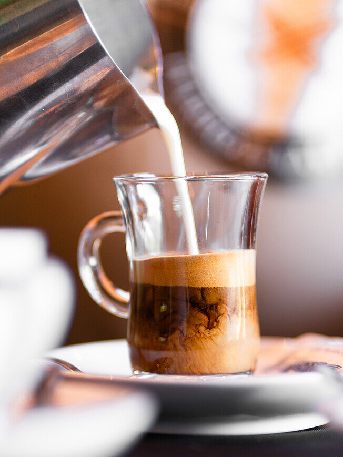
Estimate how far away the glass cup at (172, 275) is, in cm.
49.6
